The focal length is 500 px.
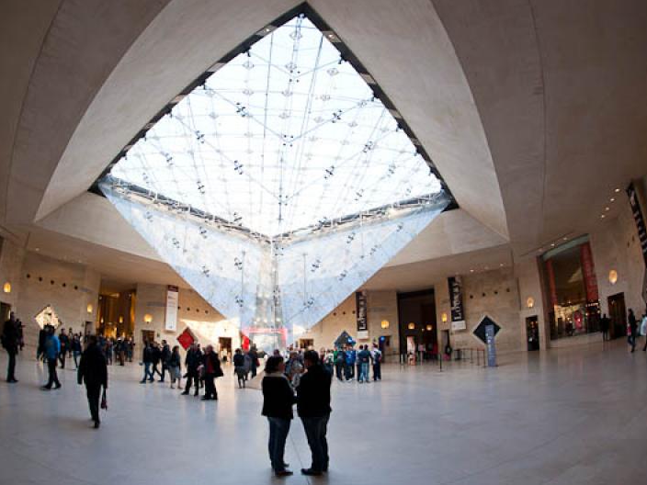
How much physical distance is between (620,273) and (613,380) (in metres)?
15.7

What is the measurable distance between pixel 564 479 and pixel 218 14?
39.3ft

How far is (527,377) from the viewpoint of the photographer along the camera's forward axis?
13.5 metres

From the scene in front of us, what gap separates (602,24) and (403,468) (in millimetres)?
9574

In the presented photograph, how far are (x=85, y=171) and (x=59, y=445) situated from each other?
601 inches

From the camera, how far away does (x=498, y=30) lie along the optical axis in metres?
10.6

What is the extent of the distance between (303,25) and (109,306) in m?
37.1

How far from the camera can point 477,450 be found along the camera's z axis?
18.3 feet

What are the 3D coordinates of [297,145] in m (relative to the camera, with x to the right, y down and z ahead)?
(-1.20, -4.40, 22.75)

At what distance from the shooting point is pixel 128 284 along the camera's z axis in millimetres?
36288

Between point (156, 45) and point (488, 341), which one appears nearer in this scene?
point (156, 45)

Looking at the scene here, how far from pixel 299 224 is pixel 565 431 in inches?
953

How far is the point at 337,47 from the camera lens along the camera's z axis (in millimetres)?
16147

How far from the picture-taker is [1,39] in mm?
9818

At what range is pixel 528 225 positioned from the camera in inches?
886

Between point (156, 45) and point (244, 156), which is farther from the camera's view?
point (244, 156)

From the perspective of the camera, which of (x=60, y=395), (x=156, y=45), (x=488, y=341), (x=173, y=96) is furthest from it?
(x=488, y=341)

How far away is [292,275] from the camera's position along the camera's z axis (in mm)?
26774

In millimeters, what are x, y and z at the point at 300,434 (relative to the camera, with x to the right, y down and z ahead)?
(-350, 2857, 7442)

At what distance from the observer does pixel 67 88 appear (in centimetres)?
1159

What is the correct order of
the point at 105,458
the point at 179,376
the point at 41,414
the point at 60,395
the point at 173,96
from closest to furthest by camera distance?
the point at 105,458
the point at 41,414
the point at 60,395
the point at 179,376
the point at 173,96

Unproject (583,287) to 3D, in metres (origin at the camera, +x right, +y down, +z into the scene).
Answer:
(15.83, 2.78, 31.15)

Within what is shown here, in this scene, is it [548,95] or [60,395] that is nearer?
[60,395]
